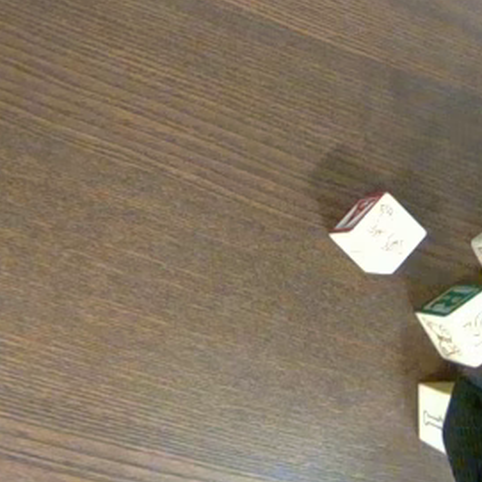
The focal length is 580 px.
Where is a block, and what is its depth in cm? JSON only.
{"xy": [376, 233], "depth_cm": 29.3}
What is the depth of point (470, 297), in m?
0.298
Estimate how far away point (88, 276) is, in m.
0.304
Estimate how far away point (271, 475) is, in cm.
30.7
